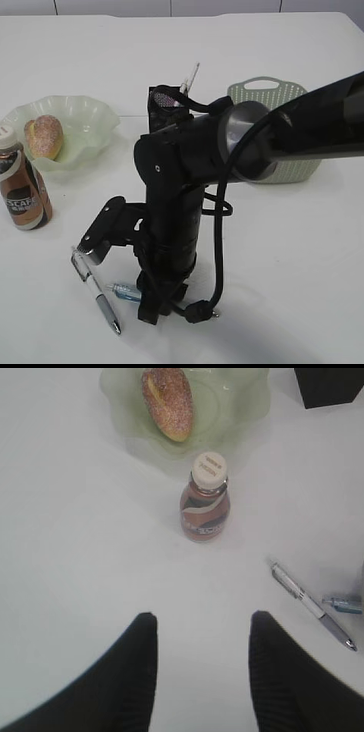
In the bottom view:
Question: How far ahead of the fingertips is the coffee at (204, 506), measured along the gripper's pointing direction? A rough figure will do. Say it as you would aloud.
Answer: Twenty-seven centimetres.

